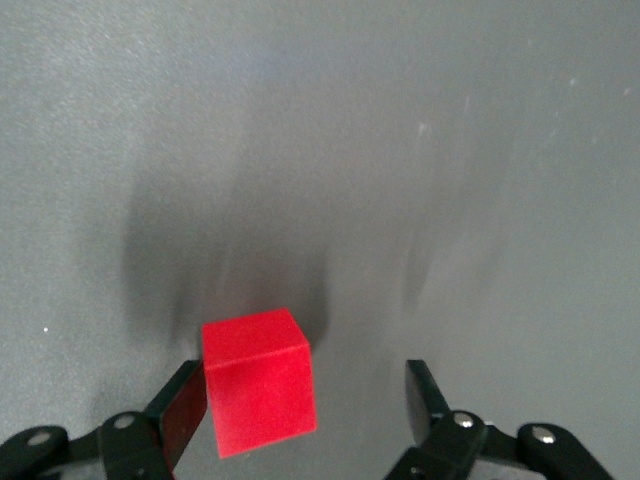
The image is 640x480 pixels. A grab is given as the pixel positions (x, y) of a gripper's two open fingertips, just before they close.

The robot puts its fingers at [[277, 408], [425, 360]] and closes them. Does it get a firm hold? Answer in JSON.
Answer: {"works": false, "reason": "finger_hits_object"}

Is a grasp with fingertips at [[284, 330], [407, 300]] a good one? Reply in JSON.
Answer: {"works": false, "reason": "finger_hits_object"}

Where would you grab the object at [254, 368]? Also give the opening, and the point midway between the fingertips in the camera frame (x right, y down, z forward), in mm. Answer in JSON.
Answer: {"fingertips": [[178, 373], [319, 344]], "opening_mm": 54, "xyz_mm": [-27, 45, 148]}

